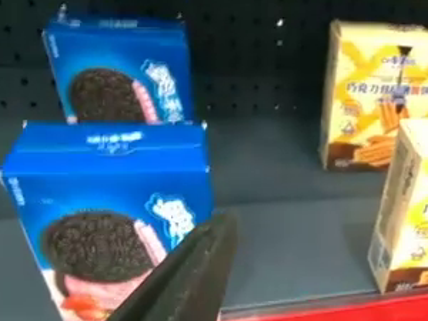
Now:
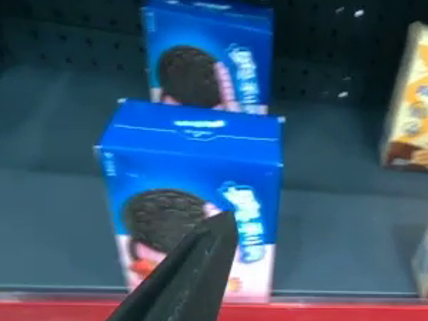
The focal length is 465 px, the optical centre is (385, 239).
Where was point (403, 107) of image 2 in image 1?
[335, 107]
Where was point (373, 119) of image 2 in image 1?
[309, 127]
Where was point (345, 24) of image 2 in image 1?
[266, 34]
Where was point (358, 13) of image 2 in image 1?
[279, 22]
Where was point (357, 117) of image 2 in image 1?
[293, 127]
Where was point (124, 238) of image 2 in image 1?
[50, 274]
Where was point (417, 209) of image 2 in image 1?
[366, 207]
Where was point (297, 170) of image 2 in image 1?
[235, 184]
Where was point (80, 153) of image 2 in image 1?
out of view
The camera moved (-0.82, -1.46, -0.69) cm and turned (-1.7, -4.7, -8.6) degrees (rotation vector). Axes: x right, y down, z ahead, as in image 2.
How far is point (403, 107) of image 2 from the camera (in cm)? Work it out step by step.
In image 1: (335, 107)
Lens distortion: small
Corrected for the turn = (335, 107) rotated by (1.7, 4.7, 8.6) degrees = (394, 89)
Shift in y = 89 - 107 = -18 px
Pixels from centre = 89 - 239 = -150 px
Depth = (focal length * move down - pixels from centre * move ahead) / shift = (465 * (-1.46) - (-150) * (-0.69)) / (-18) = (-678.9 - 103.5) / (-18) = -782.4 / (-18) = 43.5 cm
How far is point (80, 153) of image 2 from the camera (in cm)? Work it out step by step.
In image 1: out of view, so can't triangulate
Depth by eye ≈ 40.7 cm
